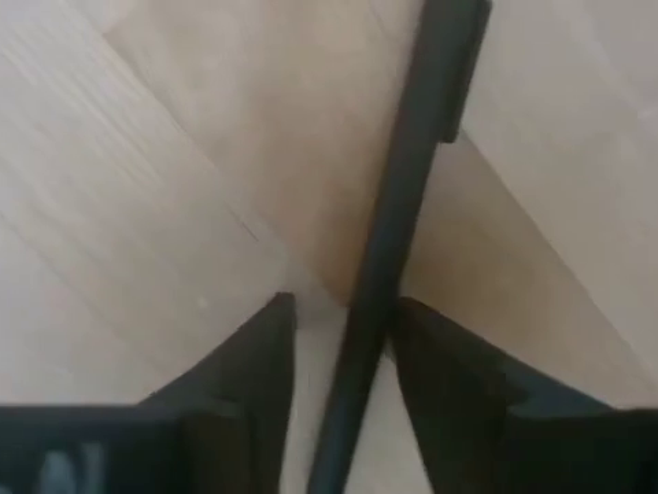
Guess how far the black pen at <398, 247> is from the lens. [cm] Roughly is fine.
About 9 cm.
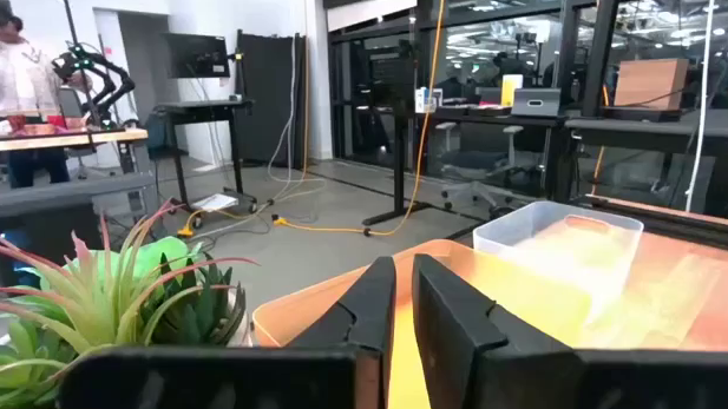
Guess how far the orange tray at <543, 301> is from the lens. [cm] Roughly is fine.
About 36 cm.
